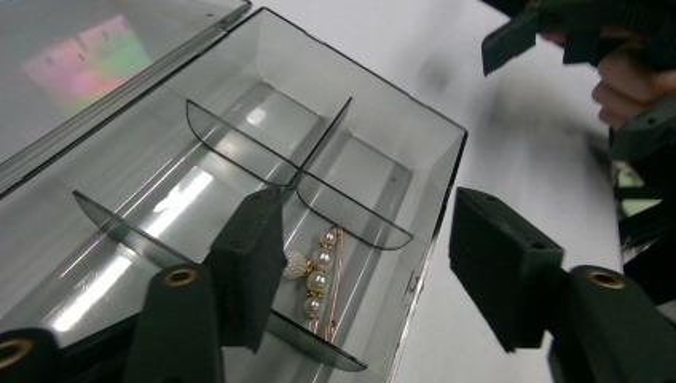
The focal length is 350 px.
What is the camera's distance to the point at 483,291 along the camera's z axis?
8.5 cm

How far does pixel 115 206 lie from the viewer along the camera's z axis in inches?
5.70

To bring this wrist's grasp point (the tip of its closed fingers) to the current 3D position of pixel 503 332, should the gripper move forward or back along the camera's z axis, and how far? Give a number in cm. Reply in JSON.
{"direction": "back", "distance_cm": 3.5}

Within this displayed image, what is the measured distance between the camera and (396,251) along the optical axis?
0.180 metres

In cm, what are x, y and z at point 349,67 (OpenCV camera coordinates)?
(0.6, -6.3, 17.6)

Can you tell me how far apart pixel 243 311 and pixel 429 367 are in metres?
0.117

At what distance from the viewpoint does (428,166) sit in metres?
0.206

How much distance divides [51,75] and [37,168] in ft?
0.318

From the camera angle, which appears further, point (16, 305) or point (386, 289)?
point (386, 289)

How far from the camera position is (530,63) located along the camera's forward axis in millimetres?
334

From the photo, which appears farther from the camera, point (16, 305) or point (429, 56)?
point (429, 56)

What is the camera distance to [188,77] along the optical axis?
147mm

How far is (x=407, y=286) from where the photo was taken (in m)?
0.131

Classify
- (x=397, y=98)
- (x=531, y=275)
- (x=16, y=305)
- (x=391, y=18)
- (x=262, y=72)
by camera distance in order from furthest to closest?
(x=391, y=18)
(x=262, y=72)
(x=397, y=98)
(x=16, y=305)
(x=531, y=275)

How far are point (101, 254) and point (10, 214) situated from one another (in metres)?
0.037

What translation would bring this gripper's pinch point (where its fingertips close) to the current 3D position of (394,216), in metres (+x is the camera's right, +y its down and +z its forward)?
(0.021, 0.006, 0.078)

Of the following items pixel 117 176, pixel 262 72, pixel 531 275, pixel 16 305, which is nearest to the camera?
pixel 531 275

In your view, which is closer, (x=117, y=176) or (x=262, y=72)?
(x=117, y=176)

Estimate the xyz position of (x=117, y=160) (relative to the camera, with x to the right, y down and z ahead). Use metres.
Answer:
(-0.101, -0.014, 0.156)

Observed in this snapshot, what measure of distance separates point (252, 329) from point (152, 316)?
0.079ft

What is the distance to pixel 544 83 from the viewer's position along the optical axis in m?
0.323

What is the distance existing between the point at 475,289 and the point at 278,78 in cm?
16.2

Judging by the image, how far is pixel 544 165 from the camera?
0.260 metres

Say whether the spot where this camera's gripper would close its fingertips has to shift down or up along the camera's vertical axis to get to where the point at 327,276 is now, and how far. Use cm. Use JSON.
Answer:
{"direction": "down", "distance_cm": 3.2}

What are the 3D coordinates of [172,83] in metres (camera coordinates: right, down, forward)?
(-0.067, -0.044, 0.139)

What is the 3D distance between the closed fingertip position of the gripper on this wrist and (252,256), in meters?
0.051
